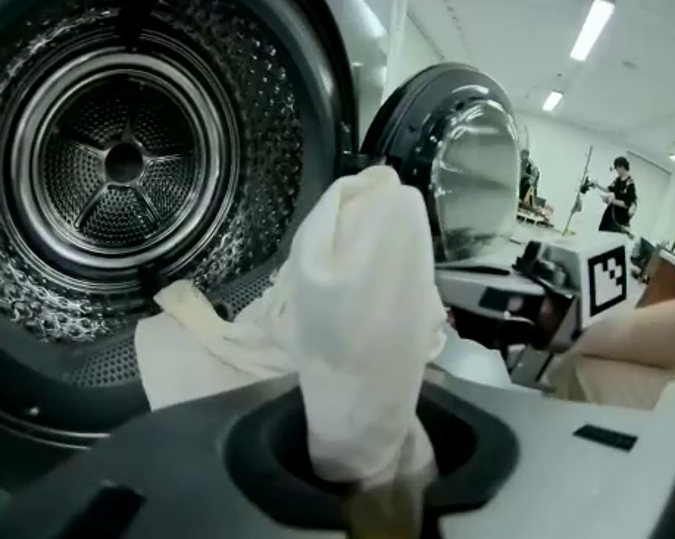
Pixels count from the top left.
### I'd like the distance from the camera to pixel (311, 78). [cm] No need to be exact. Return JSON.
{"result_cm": 19}

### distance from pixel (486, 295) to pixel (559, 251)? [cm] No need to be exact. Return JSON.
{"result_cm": 9}

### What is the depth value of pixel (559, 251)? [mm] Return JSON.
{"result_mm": 146}

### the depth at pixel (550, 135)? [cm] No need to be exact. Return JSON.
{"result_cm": 284}

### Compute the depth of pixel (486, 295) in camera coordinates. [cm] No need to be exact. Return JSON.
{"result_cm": 15}

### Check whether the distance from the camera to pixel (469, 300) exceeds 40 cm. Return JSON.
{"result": false}

